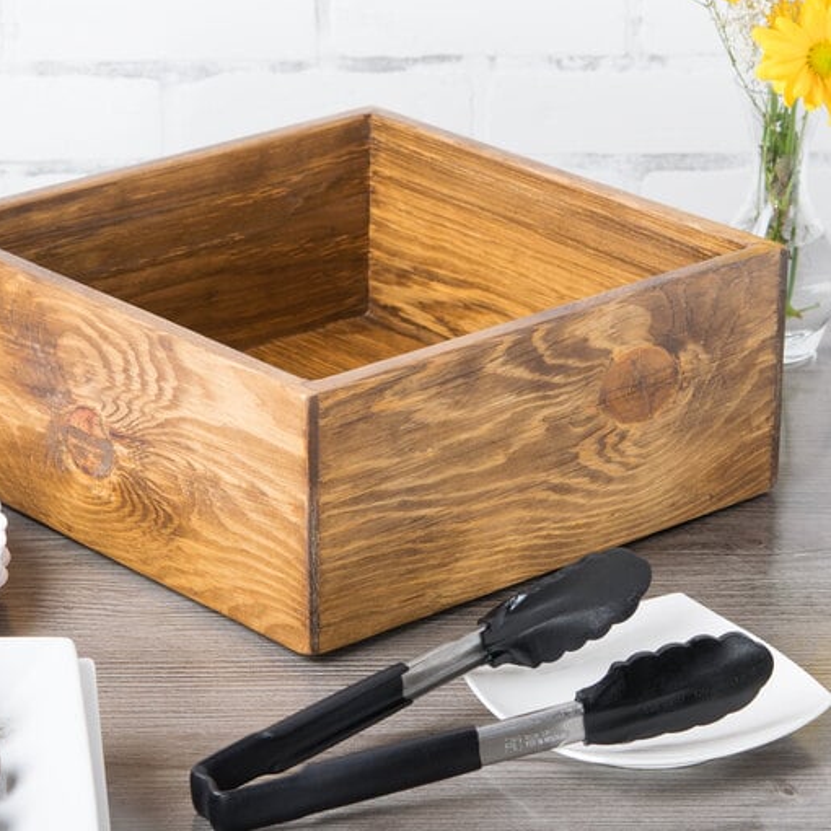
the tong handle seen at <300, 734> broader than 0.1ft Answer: no
